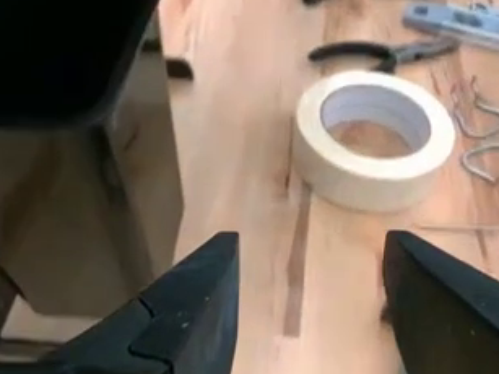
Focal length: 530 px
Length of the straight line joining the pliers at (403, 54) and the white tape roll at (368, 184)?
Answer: 20.3 cm.
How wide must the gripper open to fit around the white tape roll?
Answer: 10.4 cm.
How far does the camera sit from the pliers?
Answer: 50.0 cm.
